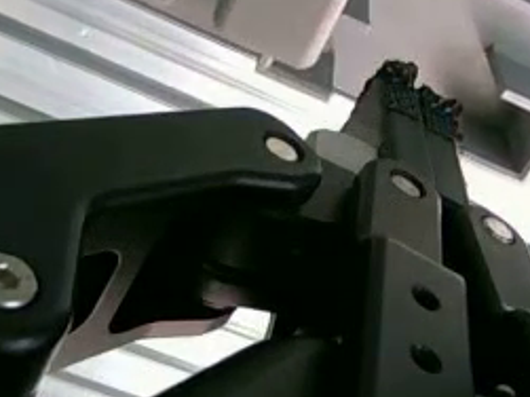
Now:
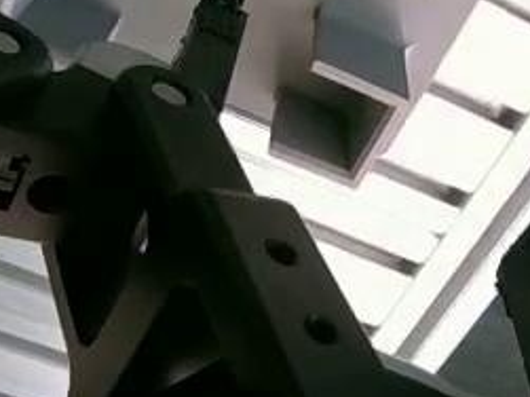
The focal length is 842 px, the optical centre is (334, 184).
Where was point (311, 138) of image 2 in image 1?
[486, 148]
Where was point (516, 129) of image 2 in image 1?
out of view
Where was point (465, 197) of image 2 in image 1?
out of view
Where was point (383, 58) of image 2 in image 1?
out of view
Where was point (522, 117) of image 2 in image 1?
out of view
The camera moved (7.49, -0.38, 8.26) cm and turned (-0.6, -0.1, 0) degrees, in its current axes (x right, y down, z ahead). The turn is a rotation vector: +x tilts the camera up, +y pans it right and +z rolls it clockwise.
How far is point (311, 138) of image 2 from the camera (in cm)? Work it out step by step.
Match in image 1: (486, 148)
Lens distortion: small
Without the rotation = (486, 148) rotated by (0.6, 0.1, 0) degrees = (488, 139)
Parallax in x = 488 − 311 = 177 px
Pixels from centre = 488 − 334 = 154 px
Depth = (focal length × move right − pixels from centre × move ahead) ÷ parallax = (842 × 7.49 − 154 × 8.26) ÷ 177 = (6306.58 − 1272.04) ÷ 177 = 5034.54 ÷ 177 = 28.4 cm
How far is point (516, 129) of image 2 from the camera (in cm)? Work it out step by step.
Match in image 1: out of view, so can't triangulate
Depth ≈ 32.0 cm
